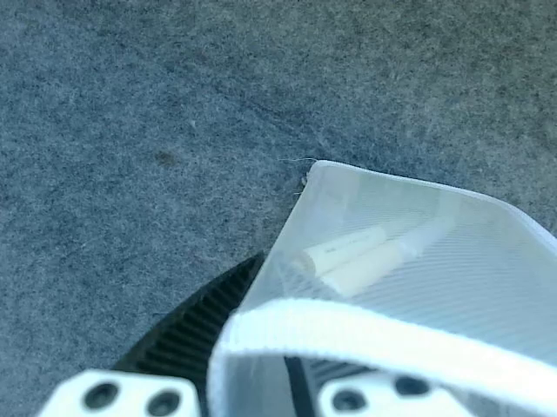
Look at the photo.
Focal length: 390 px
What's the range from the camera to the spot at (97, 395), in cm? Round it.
That's 7 centimeters.
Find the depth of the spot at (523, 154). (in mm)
Estimated at 230 millimeters.
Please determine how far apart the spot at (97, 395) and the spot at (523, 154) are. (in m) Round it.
Around 0.25 meters, point to point.
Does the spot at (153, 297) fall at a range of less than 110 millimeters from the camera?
no
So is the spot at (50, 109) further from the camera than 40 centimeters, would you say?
no
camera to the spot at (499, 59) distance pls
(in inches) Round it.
Approximately 9 inches.
